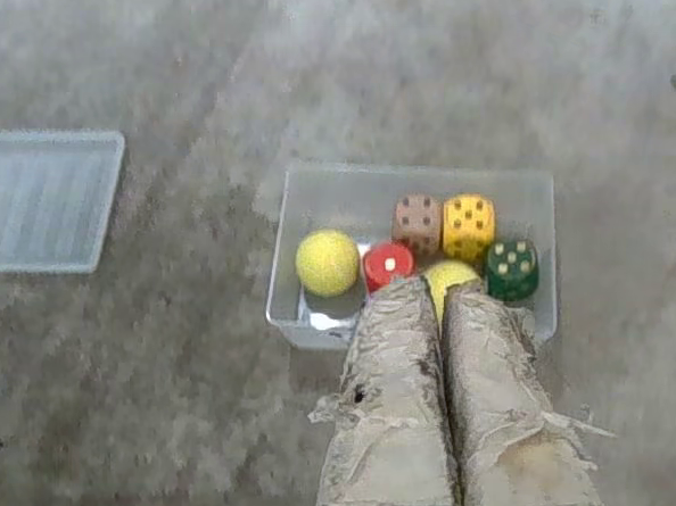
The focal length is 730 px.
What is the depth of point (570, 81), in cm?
85.9
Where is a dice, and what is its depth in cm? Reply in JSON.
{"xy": [419, 212], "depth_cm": 74.0}
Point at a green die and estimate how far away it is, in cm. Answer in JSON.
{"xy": [510, 263], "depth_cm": 71.0}
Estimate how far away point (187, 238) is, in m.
0.81
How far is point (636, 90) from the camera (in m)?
0.85
